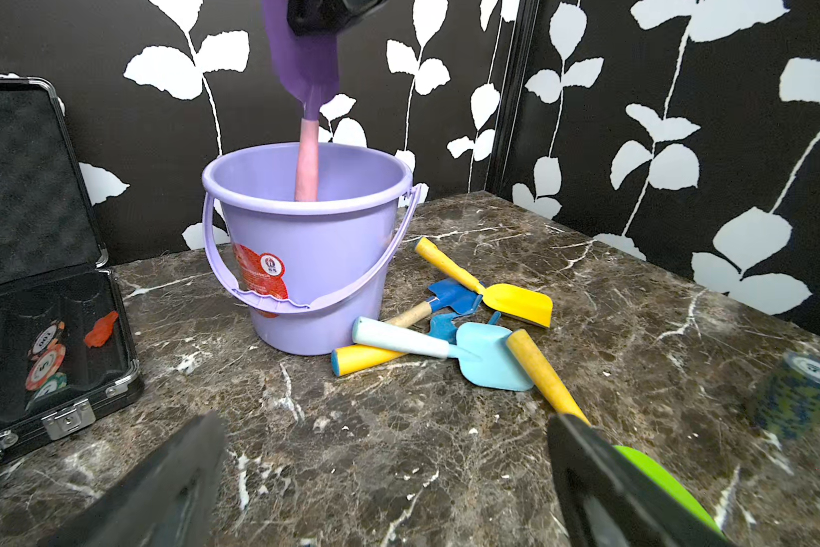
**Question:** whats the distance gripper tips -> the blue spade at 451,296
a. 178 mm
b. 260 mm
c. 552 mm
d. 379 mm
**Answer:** d.

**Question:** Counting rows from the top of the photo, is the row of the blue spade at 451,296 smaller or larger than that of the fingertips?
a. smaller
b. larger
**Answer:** a.

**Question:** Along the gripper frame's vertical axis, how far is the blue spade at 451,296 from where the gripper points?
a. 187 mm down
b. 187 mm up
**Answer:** a.

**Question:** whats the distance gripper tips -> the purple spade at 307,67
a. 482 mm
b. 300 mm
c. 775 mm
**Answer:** b.

